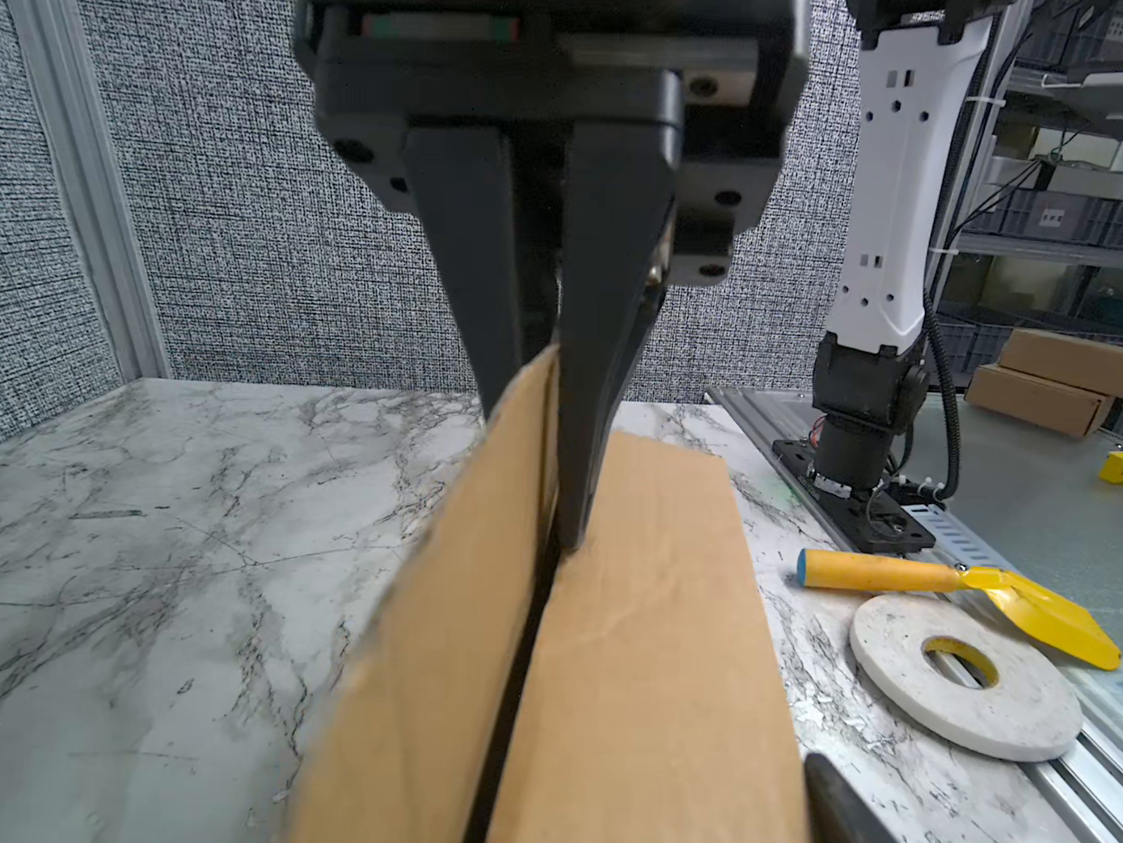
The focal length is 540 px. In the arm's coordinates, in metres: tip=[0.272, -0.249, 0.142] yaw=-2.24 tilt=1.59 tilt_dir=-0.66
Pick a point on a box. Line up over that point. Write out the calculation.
Box: at (646, 690)
Where the gripper would land: (618, 789)
Gap right in the image ≈ 0.003 m
Gap up in the image ≈ 0.005 m
Image right, in the arm's axes = (cos(yaw), sin(yaw)) = (cos(-2.24), sin(-2.24)) = (-0.620, -0.784)
Image up, in the arm's axes = (-sin(yaw), cos(yaw)) = (0.784, -0.620)
Move = gap right × image right + gap up × image up = 0.003 × (-0.620, -0.784) + 0.005 × (0.784, -0.620) = (0.002, -0.005) m
New position = tip + move = (0.272, -0.249) + (0.002, -0.005) = (0.274, -0.254) m
Length of the move = √(0.002² + (-0.005)²) = 0.005 m
Already lined up (within 0.02 m)? 0.005 < 0.02, so yes
